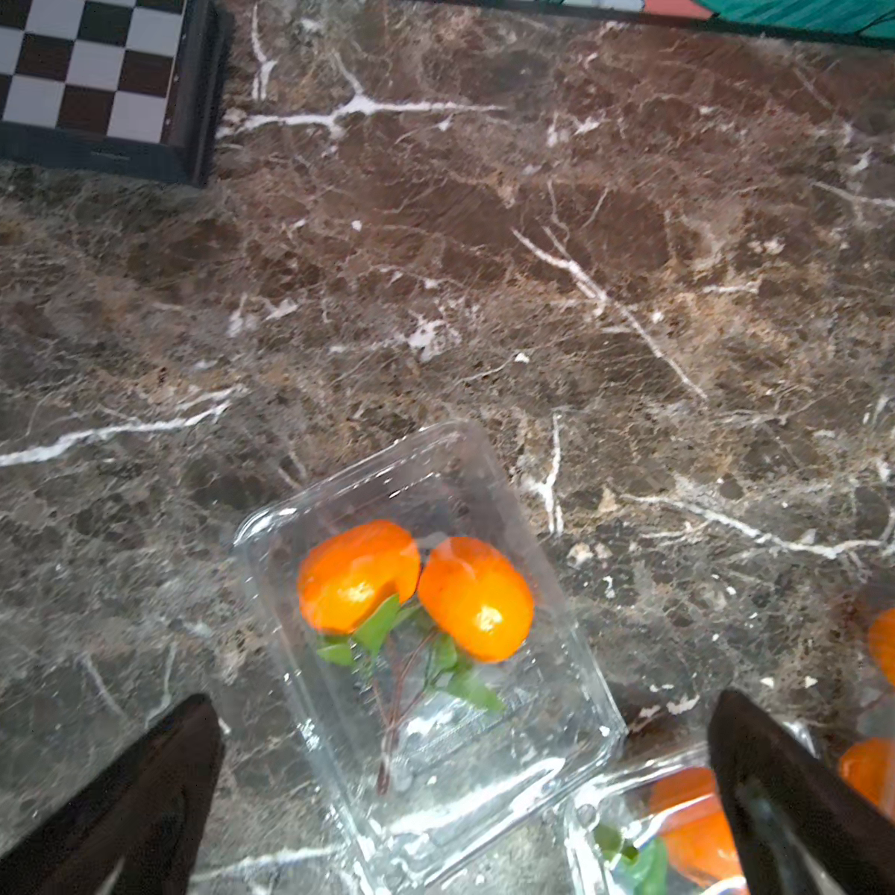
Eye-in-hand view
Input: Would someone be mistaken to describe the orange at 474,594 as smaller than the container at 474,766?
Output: no
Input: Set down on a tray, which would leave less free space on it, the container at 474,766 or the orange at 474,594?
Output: the container
